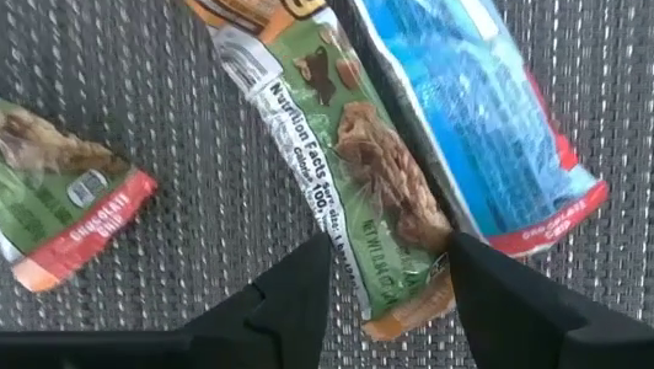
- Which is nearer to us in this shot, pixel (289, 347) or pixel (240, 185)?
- It's pixel (289, 347).
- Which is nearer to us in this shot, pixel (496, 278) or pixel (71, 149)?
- It's pixel (496, 278).
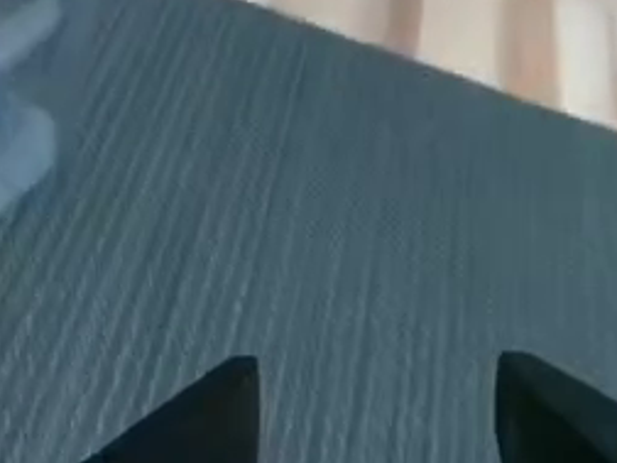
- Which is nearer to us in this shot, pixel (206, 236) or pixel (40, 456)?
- It's pixel (40, 456).
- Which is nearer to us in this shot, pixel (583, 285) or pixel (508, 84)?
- It's pixel (583, 285).
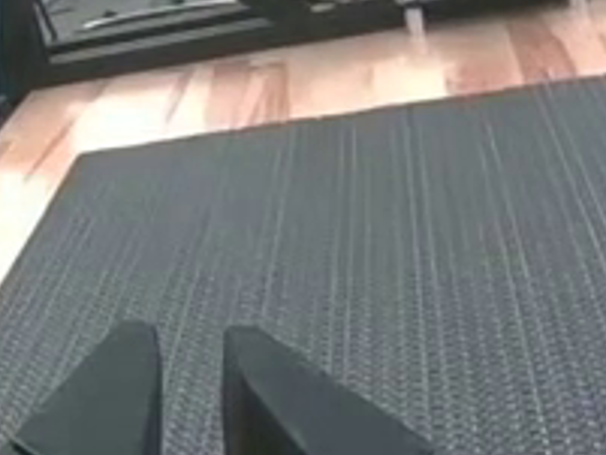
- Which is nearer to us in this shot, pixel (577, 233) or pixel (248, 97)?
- It's pixel (577, 233).
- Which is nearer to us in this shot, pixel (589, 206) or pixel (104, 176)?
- It's pixel (589, 206).
